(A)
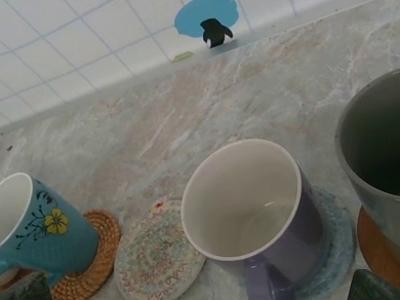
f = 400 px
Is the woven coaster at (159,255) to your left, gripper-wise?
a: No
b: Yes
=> b
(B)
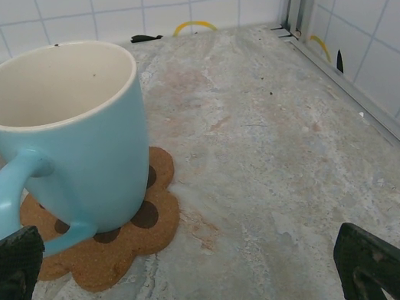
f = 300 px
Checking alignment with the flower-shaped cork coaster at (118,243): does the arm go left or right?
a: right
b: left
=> b
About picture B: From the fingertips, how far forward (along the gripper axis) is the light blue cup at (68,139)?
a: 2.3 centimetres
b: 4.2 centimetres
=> b
